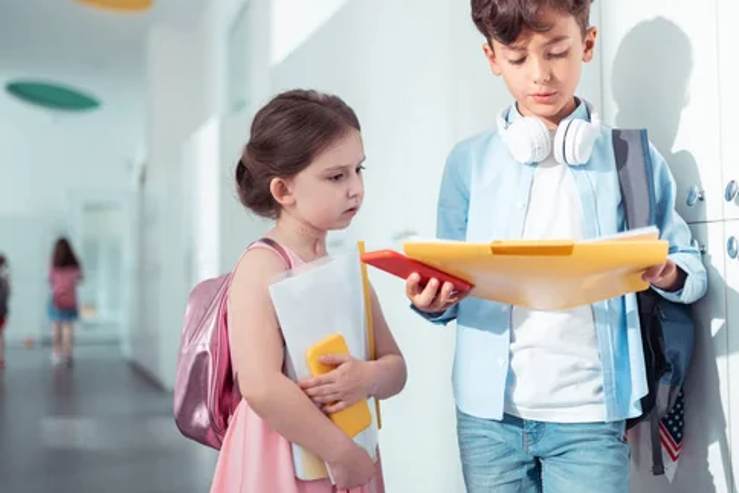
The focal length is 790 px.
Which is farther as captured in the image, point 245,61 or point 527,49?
point 245,61

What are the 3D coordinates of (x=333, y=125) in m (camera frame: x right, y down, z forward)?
(-0.06, -0.20, 1.32)

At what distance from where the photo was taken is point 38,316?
12.1 metres

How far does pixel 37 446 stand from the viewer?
4.62 metres

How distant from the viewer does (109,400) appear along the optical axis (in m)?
6.35

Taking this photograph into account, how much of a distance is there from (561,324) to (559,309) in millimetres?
99

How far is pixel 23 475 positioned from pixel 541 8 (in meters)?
3.61

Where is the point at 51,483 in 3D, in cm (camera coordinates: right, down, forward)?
(-151, 112, 379)

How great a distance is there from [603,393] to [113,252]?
12851 millimetres

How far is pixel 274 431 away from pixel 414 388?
56.4 inches

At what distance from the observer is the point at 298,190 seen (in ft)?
4.35

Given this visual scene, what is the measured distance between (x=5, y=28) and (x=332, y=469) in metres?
8.71

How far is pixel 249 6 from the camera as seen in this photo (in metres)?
5.96

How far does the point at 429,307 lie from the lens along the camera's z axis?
1.33 meters

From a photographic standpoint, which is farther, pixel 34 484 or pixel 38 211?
pixel 38 211

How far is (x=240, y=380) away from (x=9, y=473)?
330 centimetres

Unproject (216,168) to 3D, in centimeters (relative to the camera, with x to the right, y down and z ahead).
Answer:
(-109, -55, 560)

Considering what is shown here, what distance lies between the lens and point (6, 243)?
1198 cm

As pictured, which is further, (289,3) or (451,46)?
(289,3)

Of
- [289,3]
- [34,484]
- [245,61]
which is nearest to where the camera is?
[34,484]

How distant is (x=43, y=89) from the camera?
1101 centimetres

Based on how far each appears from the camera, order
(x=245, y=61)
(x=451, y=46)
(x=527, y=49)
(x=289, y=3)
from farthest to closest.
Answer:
(x=245, y=61) > (x=289, y=3) > (x=451, y=46) > (x=527, y=49)

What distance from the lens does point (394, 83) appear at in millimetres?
2783
